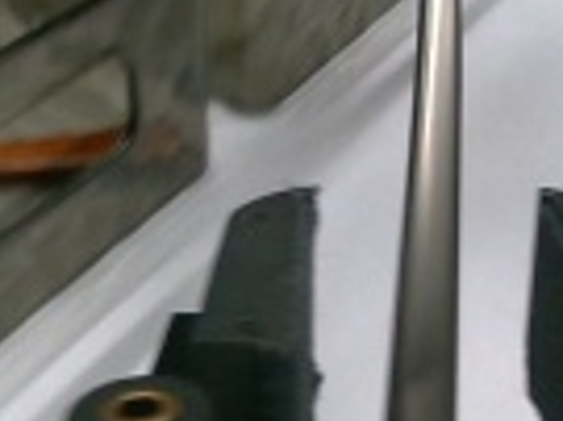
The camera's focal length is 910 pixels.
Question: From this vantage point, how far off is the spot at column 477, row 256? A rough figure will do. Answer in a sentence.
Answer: The range from the camera to the spot at column 477, row 256 is 0.25 metres.

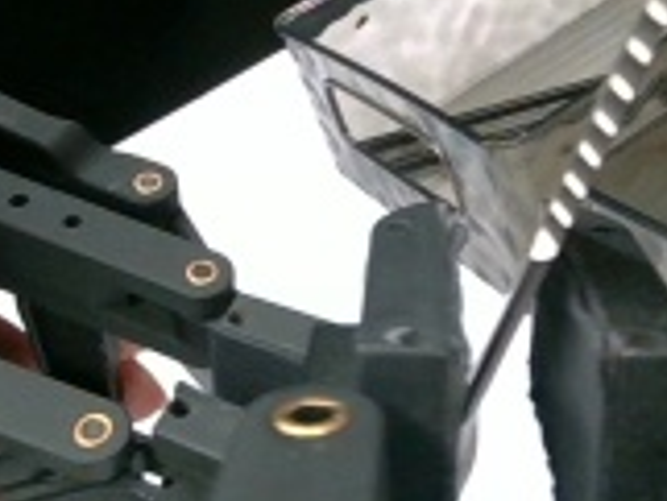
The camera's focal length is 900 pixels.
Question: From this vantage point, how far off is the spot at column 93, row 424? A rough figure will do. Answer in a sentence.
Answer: The range from the camera to the spot at column 93, row 424 is 0.13 metres.

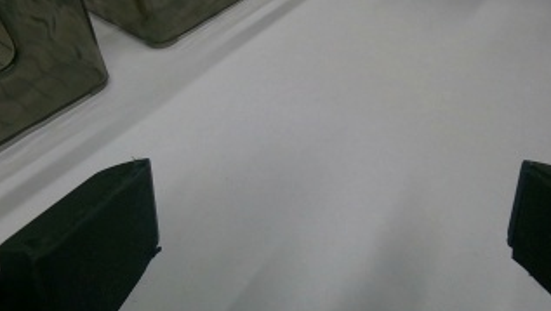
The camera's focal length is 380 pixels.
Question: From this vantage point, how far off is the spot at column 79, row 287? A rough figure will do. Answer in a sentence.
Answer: The range from the camera to the spot at column 79, row 287 is 0.07 metres.

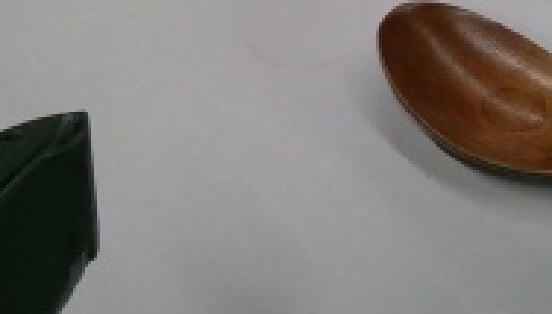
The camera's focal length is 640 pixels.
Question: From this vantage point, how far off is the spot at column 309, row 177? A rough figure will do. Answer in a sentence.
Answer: The range from the camera to the spot at column 309, row 177 is 0.16 metres.

